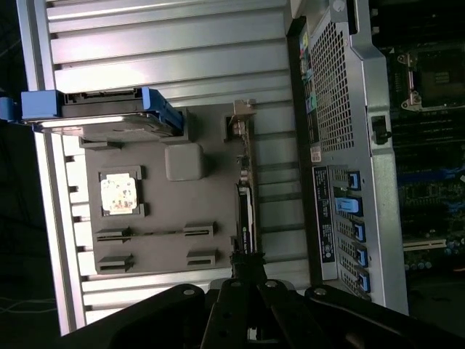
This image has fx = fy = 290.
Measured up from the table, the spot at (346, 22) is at 15.1cm.
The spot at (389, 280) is 16.9cm above the table.
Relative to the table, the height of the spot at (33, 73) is 0.0cm.
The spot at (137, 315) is 28.5cm above the table.
